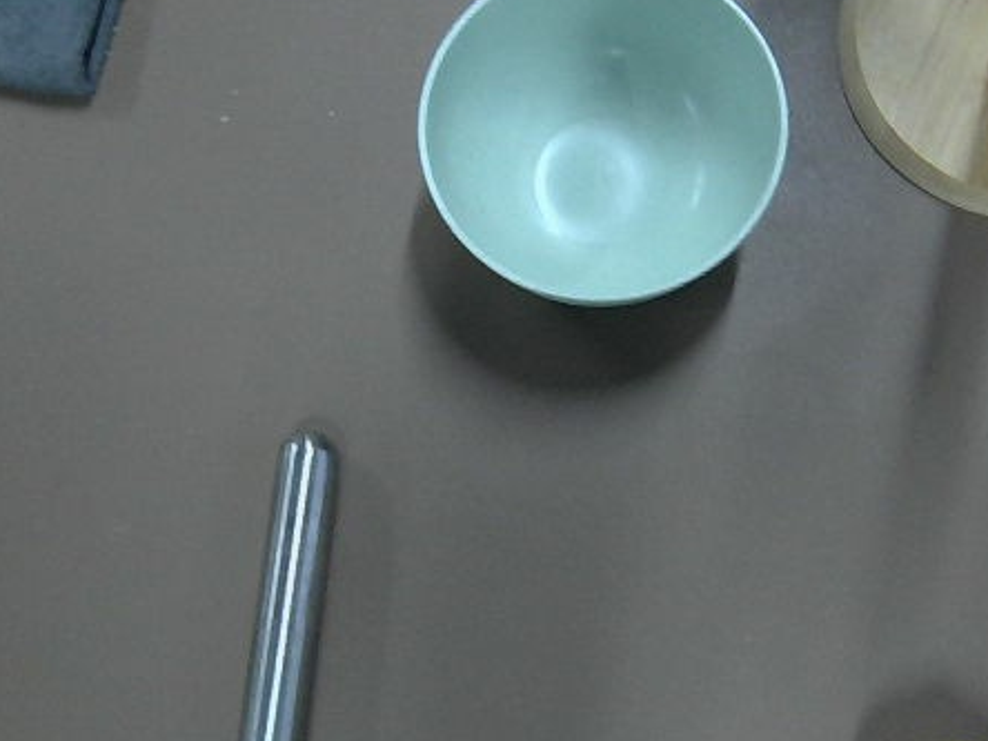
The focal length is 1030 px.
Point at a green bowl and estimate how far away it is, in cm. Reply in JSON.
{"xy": [604, 99], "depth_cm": 42.5}
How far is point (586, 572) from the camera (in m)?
0.404
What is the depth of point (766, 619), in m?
0.396
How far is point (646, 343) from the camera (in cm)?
41.7
